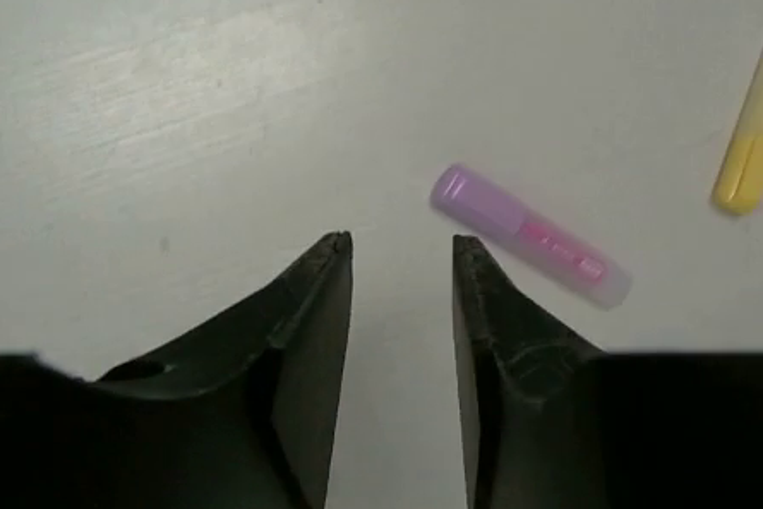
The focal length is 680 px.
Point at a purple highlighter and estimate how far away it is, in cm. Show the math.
Pixel: (527, 239)
Endpoints: (518, 258), (543, 217)
Size in pixels = √((543 - 518)² + (258 - 217)²) = 48 px
Actual size ≈ 2.5 cm
Distance = focal length × actual size / size in pixels = 680 × 2.5 / 48 = 35.4 cm
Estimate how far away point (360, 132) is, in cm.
32.9
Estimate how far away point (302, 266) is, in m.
0.121
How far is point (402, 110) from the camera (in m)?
0.335
